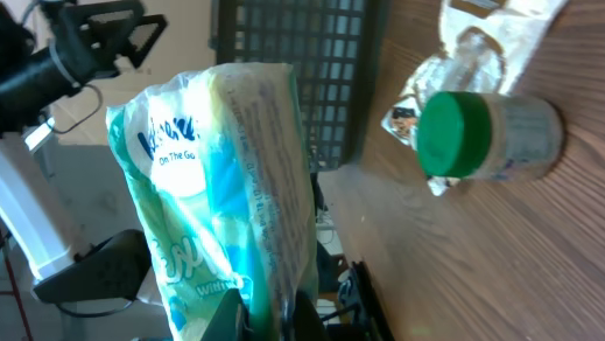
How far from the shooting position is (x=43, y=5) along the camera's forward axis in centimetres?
39.5

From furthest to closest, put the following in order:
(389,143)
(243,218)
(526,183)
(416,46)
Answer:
(389,143) > (416,46) > (526,183) > (243,218)

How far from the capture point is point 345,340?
54.3 cm

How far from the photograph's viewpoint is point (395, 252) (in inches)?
21.59

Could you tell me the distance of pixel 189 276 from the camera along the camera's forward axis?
0.109 metres

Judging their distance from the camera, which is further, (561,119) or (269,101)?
(561,119)

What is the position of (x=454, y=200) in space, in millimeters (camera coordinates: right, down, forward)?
(162, 32, 417)

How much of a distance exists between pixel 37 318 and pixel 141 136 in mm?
4303

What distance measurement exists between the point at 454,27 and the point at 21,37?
48.4 cm

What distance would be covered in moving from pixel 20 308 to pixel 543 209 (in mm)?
4190

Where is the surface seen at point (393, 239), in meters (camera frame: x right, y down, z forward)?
(0.131, 0.101, 0.560)

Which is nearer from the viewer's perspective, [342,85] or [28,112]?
[28,112]

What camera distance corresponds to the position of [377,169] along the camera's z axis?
0.635 m

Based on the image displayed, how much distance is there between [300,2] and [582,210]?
462 mm

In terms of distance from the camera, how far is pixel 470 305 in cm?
38.0

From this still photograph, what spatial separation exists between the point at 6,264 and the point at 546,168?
3.909 m

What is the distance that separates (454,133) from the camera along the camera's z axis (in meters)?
0.277

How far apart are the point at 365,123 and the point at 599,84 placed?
1.443 feet

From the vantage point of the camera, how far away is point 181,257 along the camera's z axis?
0.355 ft

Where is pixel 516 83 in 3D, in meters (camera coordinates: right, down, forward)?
(0.185, -0.075, 0.337)

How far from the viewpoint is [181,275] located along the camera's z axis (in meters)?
0.109

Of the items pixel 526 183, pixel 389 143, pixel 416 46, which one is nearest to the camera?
pixel 526 183
